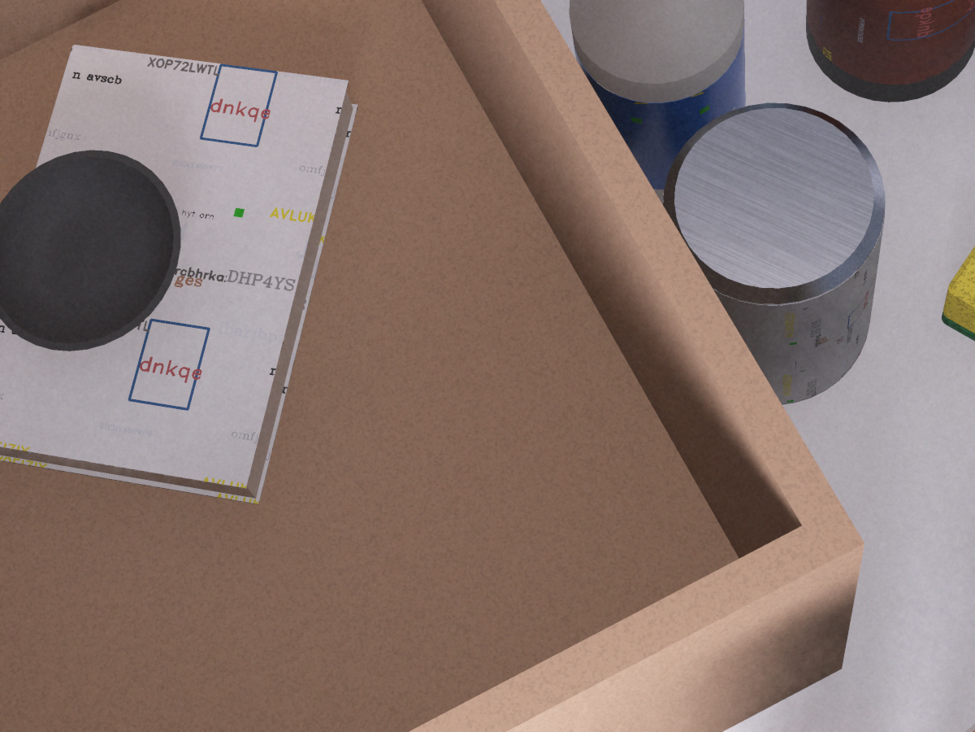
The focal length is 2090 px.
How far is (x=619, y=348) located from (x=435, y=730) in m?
0.246

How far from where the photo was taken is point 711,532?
0.772 m

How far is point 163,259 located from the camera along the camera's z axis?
0.798 metres

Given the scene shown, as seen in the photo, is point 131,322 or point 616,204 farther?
point 131,322

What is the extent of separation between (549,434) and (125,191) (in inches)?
7.45

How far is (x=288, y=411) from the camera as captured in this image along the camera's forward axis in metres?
0.808

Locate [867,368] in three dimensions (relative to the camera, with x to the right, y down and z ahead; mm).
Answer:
(143, 1, 789)

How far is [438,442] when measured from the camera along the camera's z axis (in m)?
0.796

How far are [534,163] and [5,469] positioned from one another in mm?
239

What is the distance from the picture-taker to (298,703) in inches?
30.24

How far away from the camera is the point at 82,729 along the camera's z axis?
0.775 metres

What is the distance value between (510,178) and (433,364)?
0.273 ft

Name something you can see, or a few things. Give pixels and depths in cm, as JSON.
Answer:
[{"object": "can", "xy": [784, 237], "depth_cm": 69.3}, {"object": "bowl", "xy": [85, 250], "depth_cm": 81.2}]

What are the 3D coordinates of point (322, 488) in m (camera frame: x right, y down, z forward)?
(-0.063, 0.046, 0.796)

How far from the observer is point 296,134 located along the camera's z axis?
82.5 cm

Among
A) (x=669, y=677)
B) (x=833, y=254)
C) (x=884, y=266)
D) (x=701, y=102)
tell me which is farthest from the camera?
(x=884, y=266)

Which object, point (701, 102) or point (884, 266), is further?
point (884, 266)

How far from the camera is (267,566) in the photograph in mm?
788
